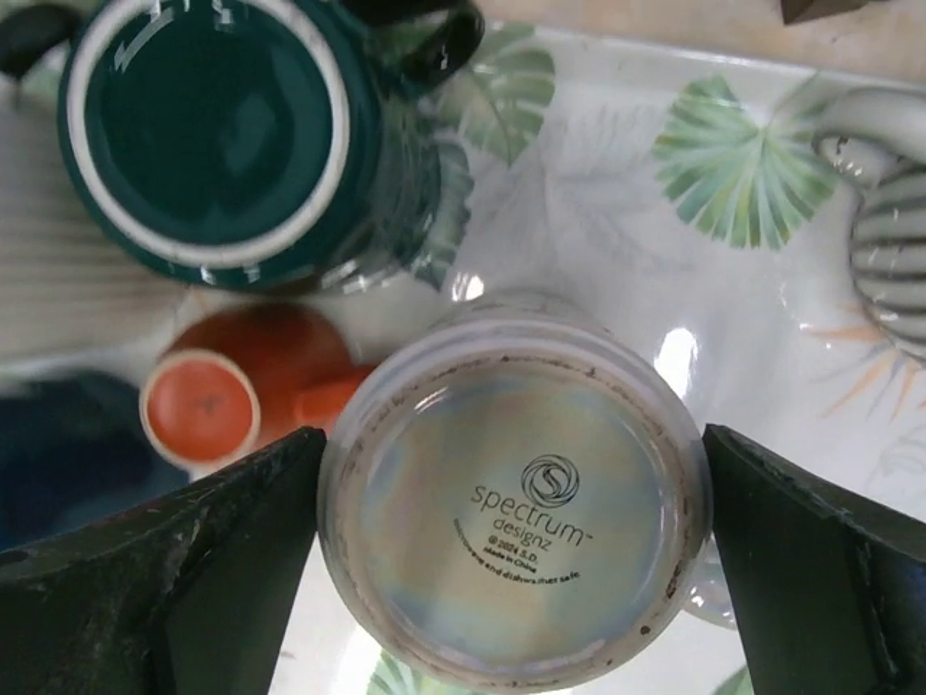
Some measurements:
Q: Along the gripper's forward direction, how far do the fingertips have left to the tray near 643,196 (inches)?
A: The tray near 643,196 lies ahead of the gripper tips, along the gripper axis, by 4.6in.
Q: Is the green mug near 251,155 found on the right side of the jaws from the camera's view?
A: No
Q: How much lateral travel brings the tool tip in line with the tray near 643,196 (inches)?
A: The left-right offset of the tray near 643,196 with respect to the end effector is 1.9in right.
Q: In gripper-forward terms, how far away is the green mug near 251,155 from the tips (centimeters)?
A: For the fingertips to be even with the green mug near 251,155, the arm must advance 5.5cm.
